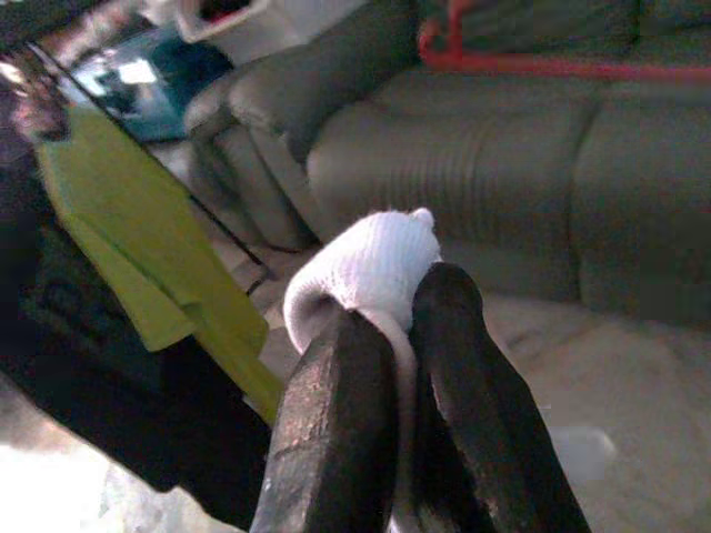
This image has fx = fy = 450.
In this image, the depth of the spot at pixel (401,424) is roughly 7 cm.
In this image, the depth of the spot at pixel (436,180) is roughly 74 cm.
In this image, the depth of the spot at pixel (659,329) is roughly 84 cm.
In this image, the depth of the spot at pixel (216,137) is roughly 108 cm.
In this image, the depth of the spot at pixel (569,153) is roughly 63 cm.
In this image, the depth of the spot at pixel (589,16) is roughly 89 cm.
Seen from the camera, the spot at pixel (279,190) lies at a depth of 114 cm.
The real-world distance between the spot at pixel (216,137) and the spot at pixel (589,16) is approximately 85 cm.
